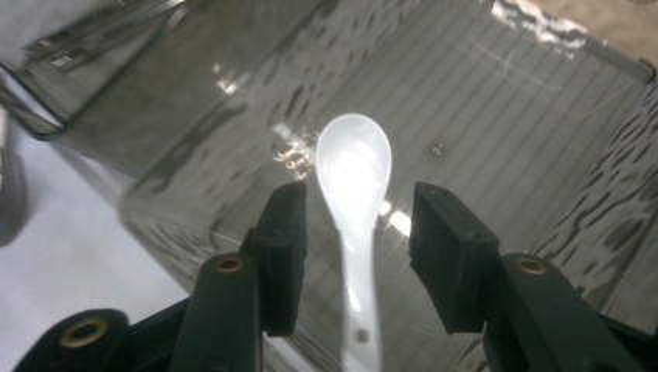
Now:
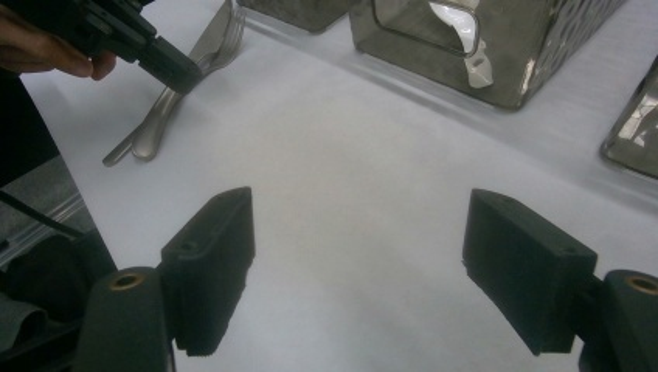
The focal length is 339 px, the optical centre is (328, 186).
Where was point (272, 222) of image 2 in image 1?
out of view
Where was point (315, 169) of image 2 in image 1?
out of view
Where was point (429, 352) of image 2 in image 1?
out of view
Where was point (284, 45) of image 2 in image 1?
[104, 204]
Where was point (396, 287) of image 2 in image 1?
out of view
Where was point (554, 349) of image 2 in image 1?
on the gripper
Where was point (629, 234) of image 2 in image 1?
out of view
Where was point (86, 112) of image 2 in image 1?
out of view
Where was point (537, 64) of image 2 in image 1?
out of view
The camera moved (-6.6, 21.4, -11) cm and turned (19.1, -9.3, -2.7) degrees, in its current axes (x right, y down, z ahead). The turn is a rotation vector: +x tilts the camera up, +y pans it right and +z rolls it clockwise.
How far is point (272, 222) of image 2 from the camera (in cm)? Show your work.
Match in image 1: out of view, so can't triangulate
Depth by eye: about 20.8 cm
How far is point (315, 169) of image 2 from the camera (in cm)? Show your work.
Match in image 1: out of view, so can't triangulate
Depth by eye: about 22.5 cm
